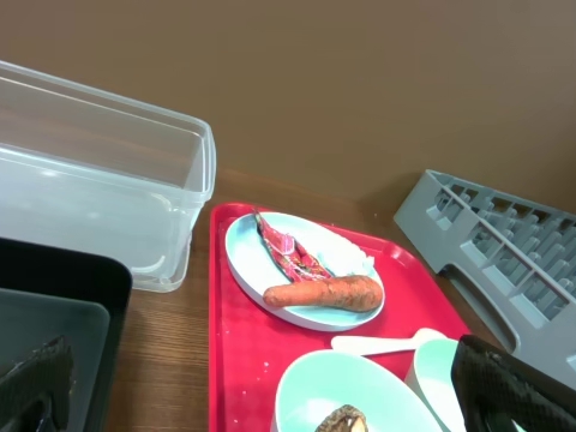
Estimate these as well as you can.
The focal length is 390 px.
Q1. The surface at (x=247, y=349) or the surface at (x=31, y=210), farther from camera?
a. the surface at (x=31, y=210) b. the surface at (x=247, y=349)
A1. b

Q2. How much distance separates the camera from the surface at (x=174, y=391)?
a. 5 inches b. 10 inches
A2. b

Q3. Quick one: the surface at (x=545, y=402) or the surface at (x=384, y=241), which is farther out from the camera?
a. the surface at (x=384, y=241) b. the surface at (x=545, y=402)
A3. a

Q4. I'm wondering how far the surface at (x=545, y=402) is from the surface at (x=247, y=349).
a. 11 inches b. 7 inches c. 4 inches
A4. a

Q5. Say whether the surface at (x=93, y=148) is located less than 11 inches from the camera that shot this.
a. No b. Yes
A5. a

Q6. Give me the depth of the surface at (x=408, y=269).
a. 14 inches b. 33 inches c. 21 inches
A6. c

